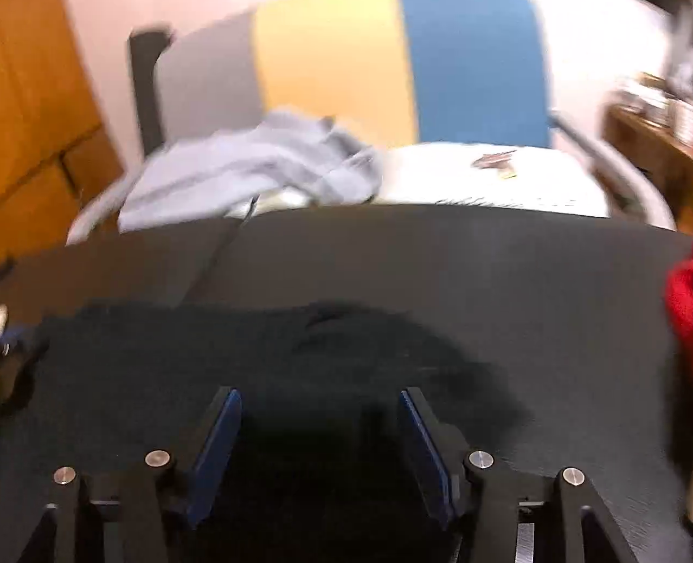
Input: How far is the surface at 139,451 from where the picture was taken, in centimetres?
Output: 16.8 centimetres.
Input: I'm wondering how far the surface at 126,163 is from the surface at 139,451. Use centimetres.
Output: 155.9 centimetres.
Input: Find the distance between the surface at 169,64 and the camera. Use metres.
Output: 0.792 metres.
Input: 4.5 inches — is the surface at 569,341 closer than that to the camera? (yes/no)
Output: No.
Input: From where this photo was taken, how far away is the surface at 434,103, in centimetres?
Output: 74.8 centimetres.
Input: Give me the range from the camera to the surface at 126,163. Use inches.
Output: 49.5 inches.
